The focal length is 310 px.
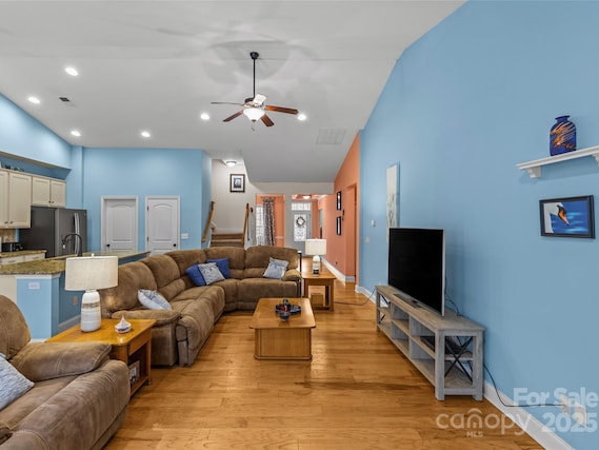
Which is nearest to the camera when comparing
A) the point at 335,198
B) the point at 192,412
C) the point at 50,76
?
the point at 192,412

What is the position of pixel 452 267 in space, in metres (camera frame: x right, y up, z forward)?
(1.51, -0.42, 3.18)

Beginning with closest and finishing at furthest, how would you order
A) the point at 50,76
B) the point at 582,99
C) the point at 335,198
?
the point at 582,99 < the point at 50,76 < the point at 335,198

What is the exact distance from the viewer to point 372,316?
4.75m

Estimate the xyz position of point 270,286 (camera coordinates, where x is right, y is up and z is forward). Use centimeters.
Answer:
(-47, -97, 491)

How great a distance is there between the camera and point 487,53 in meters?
2.65

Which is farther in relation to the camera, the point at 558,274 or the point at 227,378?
the point at 227,378

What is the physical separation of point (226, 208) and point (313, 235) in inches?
179

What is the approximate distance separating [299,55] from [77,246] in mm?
5612

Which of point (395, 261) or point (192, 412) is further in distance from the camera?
point (395, 261)

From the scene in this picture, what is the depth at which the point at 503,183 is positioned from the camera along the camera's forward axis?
2467 mm

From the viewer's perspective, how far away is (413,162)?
160 inches

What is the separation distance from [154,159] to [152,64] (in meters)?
2.97

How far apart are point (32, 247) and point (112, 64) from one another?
12.3ft

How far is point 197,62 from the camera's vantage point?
438 cm

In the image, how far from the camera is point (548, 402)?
2.08m

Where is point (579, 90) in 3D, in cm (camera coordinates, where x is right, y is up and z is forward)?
(162, 78, 189)

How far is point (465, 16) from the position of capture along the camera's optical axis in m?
2.98

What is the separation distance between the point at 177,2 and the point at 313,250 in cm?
381

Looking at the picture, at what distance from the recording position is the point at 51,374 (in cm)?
184

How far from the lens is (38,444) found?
130 cm

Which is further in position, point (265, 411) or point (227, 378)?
point (227, 378)

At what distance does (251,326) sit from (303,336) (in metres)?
0.56
